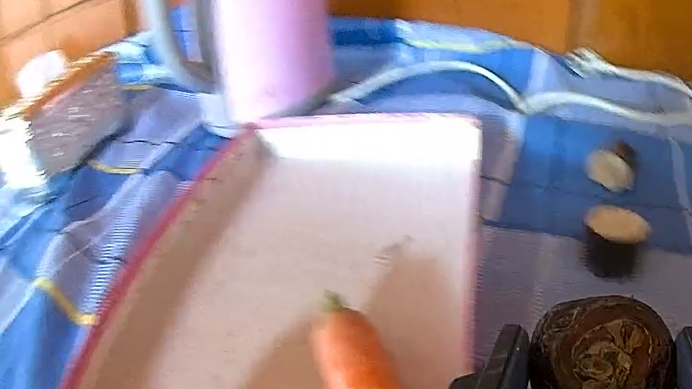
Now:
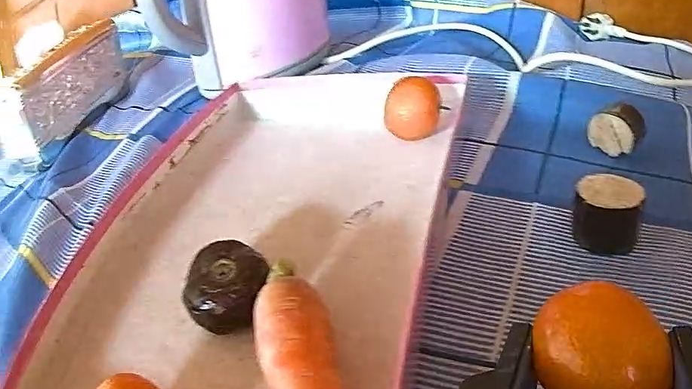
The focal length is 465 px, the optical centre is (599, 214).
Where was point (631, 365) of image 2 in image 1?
moved
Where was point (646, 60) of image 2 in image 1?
[634, 97]
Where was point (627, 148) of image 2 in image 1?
[624, 182]
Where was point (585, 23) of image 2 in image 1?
[573, 59]
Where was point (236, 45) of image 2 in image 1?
[247, 85]
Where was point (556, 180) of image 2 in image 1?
[565, 214]
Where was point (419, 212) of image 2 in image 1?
[449, 247]
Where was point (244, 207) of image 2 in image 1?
[274, 244]
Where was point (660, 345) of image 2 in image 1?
moved
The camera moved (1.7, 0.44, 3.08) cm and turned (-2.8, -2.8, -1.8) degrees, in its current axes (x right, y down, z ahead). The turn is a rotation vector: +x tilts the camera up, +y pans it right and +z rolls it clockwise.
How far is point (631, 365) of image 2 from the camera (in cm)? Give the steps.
Same point in image 1: it moved, so can't triangulate
Depth by eye: about 10.1 cm
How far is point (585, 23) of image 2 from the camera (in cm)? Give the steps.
Same point in image 1: (573, 59)
Lens distortion: too large to triangulate
Depth by eye: about 48.7 cm
